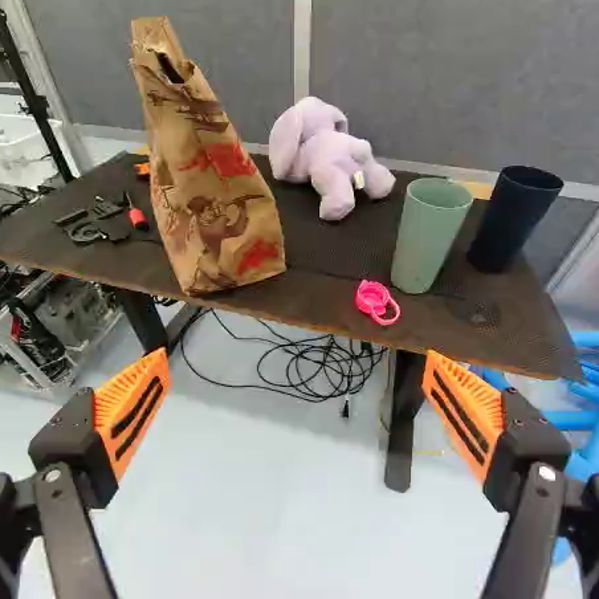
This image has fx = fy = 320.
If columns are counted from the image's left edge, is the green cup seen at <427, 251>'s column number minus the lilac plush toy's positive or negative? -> Positive.
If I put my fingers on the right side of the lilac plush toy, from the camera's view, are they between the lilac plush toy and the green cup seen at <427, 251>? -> Yes.
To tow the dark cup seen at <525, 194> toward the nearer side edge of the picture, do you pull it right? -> Yes.
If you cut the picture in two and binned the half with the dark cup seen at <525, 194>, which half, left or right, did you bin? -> Right.
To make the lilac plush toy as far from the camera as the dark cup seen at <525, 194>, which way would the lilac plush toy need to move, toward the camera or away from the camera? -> Toward the camera.
